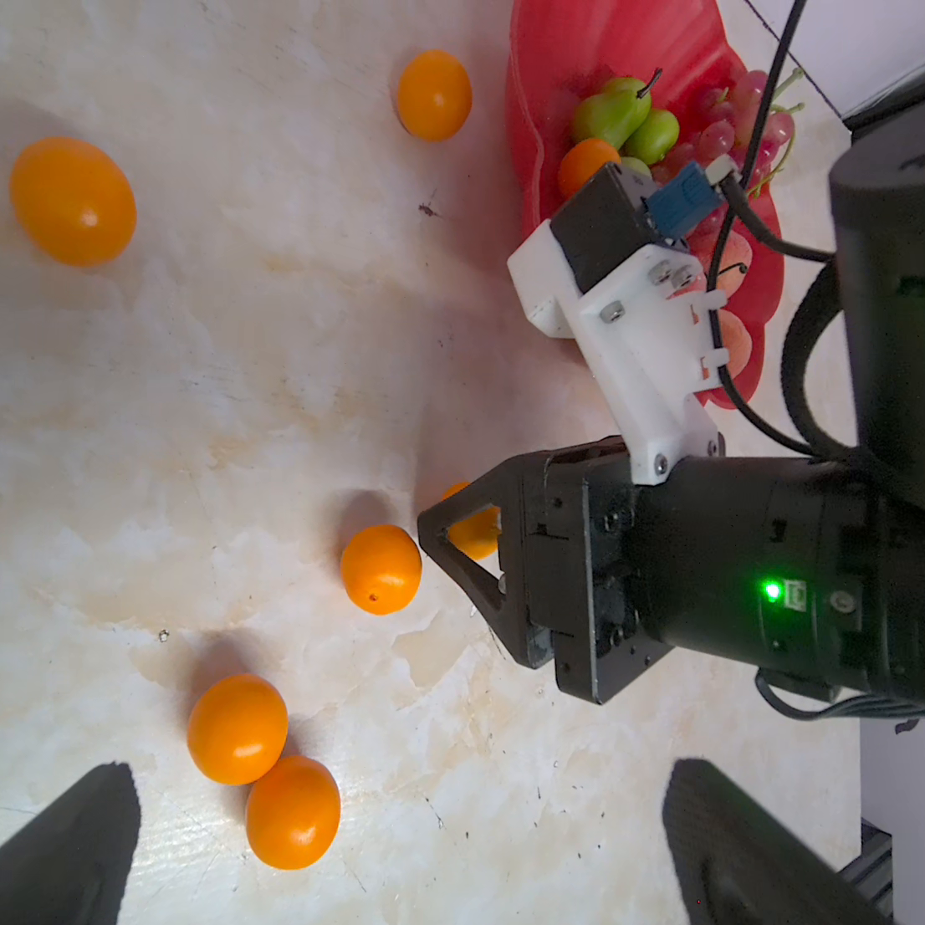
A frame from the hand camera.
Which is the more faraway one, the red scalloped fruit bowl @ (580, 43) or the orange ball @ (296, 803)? The more distant is the red scalloped fruit bowl.
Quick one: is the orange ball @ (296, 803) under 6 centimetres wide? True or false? True
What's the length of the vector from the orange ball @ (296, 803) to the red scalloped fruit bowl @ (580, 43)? The distance is about 37.8 centimetres.
